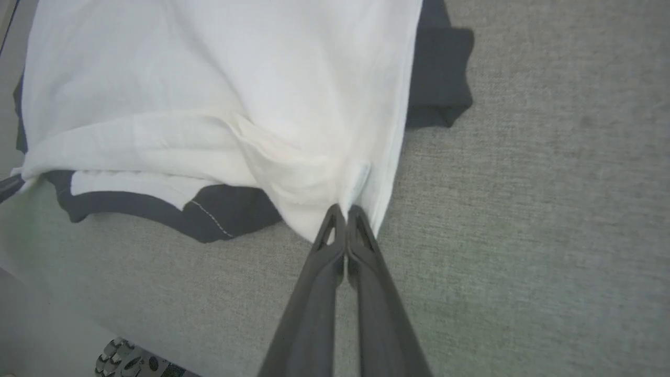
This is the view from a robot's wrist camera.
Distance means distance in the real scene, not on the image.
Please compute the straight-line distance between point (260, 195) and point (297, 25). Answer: approx 8.4cm
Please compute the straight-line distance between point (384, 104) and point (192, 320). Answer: approx 15.2cm
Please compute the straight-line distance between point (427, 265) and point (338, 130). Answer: approx 6.7cm
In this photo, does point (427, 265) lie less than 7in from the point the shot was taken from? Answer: yes
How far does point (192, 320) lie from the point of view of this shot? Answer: It's about 14.2cm away.
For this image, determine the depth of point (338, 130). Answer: Depth: 11.4cm.
